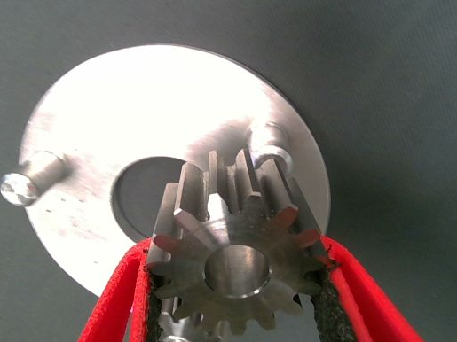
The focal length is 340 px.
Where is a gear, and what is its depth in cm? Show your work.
Location: (232, 256)
Edges: (151, 247), (319, 237)
Size in pixels = √((319 − 151)² + (247 − 237)²) = 168 px
True size ≈ 3.8 cm
Depth = focal length × true size ÷ size in pixels = 340 × 3.8 ÷ 168 = 7.7 cm
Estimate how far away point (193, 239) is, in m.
0.075
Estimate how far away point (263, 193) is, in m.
0.083
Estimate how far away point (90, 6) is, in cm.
13.4
